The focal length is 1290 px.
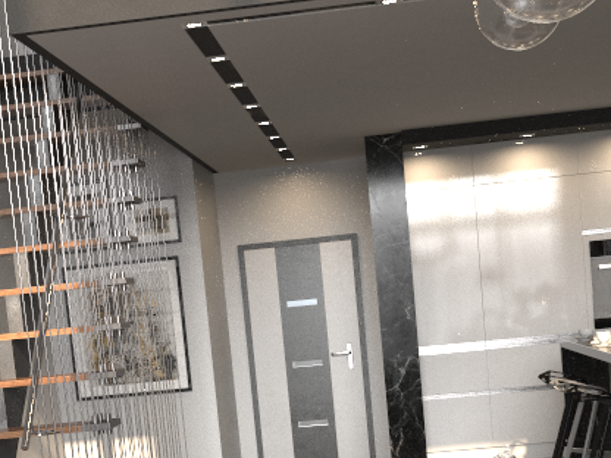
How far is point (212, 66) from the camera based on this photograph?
19.6ft

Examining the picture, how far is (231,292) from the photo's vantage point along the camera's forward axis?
10642 mm

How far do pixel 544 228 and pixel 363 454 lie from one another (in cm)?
244

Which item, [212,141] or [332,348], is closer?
[212,141]

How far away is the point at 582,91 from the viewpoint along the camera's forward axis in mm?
8104

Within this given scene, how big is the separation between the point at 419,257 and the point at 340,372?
4.95ft

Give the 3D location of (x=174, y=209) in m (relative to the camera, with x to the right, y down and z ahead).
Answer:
(-0.95, -0.14, 9.47)

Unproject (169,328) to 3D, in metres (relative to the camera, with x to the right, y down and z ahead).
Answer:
(-1.00, 0.72, 9.44)

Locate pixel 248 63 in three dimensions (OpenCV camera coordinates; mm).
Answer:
(-257, -724, 6006)

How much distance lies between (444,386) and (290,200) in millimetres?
2155

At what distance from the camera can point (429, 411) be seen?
944 cm

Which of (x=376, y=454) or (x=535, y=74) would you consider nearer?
(x=535, y=74)

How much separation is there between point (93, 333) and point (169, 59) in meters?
4.16

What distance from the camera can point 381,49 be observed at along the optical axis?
236 inches

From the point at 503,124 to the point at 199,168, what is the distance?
2.29m

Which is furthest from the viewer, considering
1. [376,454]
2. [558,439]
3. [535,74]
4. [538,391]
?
[376,454]

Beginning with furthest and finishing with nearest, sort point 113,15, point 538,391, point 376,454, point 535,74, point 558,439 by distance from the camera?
point 376,454 > point 538,391 > point 558,439 > point 535,74 > point 113,15

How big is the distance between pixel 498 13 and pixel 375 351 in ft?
25.8

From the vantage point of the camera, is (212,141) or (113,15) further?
(212,141)

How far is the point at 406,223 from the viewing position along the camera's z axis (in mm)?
9184

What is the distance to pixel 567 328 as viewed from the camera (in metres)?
9.41

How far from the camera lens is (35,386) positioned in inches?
199

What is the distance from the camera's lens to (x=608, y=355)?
6675mm
